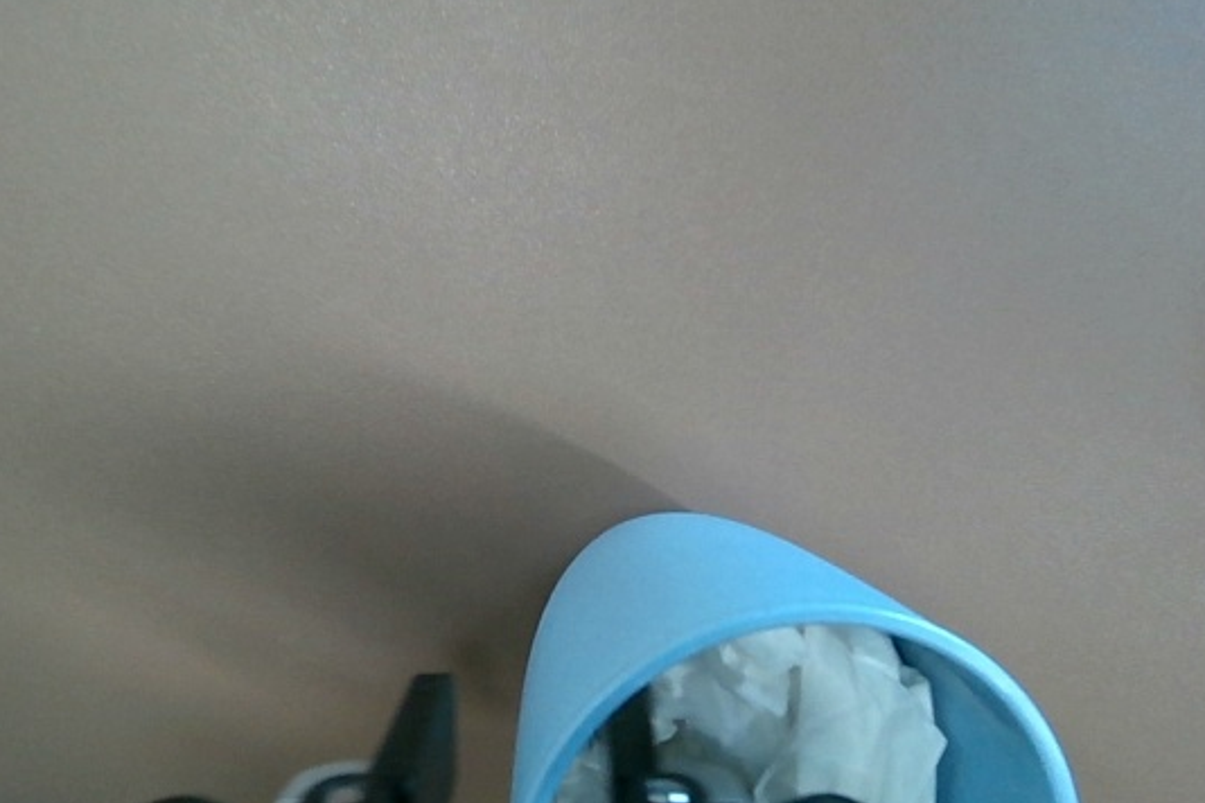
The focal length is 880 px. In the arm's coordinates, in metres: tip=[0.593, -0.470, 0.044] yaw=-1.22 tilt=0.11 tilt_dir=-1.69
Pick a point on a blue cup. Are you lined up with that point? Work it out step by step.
Blue cup: at (669, 587)
Spot straight below the gripper: (527, 726)
Offset right in the image ≈ 0.027 m
Offset up in the image ≈ 0.026 m
Image right, in the arm's axes = (cos(yaw), sin(yaw)) = (cos(-1.22), sin(-1.22)) = (0.344, -0.939)
Image up, in the arm's axes = (-sin(yaw), cos(yaw)) = (0.939, 0.344)
Move = offset right × image right + offset up × image up = 0.027 × (0.344, -0.939) + 0.026 × (0.939, 0.344) = (0.034, -0.016) m
Goal = tip + move = (0.593, -0.470) + (0.034, -0.016) = (0.627, -0.486) m
Distance to move = √(0.034² + (-0.016)²) = 0.038 m
Lined up (within 0.02 m)? 0.038 ≥ 0.02, so no
